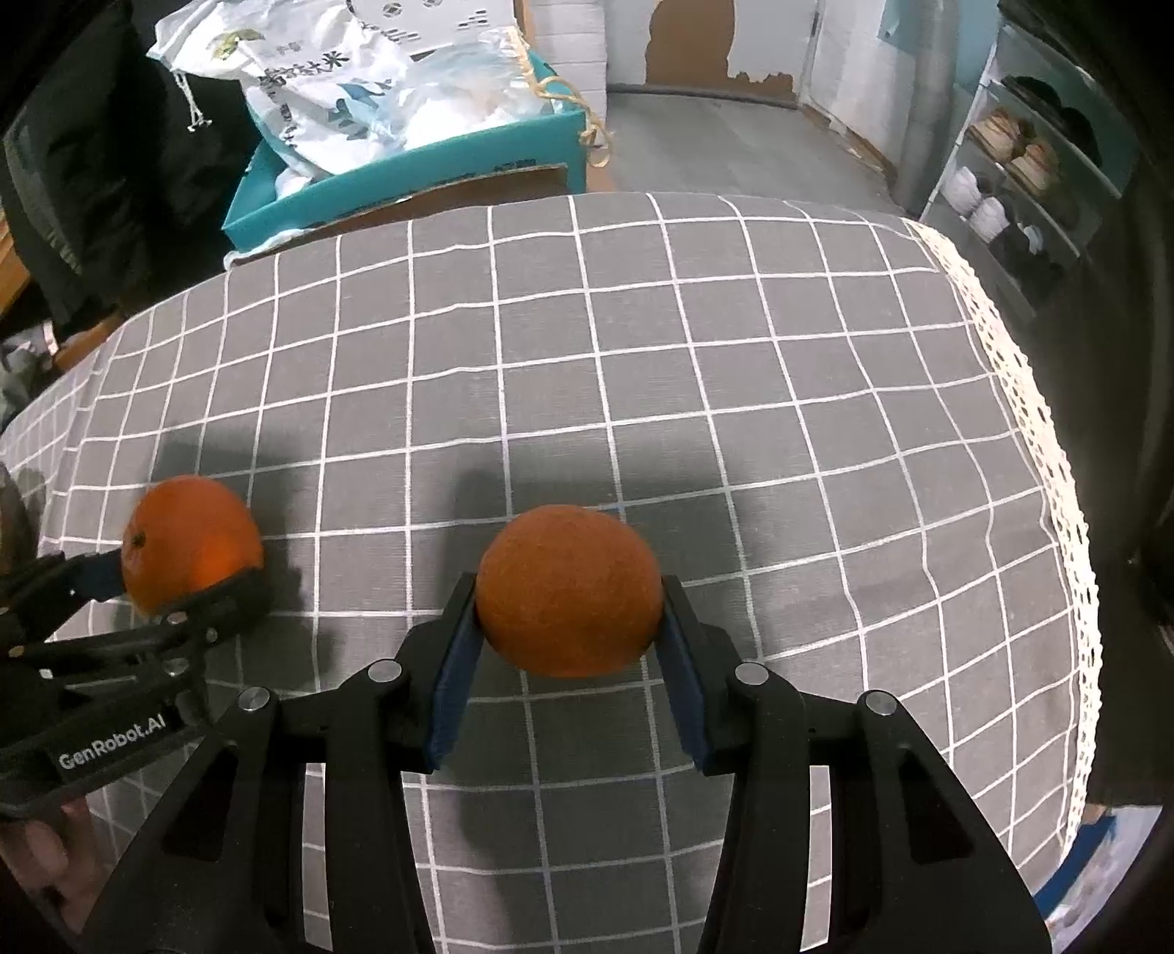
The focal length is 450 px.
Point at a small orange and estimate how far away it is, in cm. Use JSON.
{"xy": [569, 584], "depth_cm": 9.3}
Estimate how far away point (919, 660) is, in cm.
12.3
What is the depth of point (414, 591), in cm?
15.3
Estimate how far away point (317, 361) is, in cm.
18.7
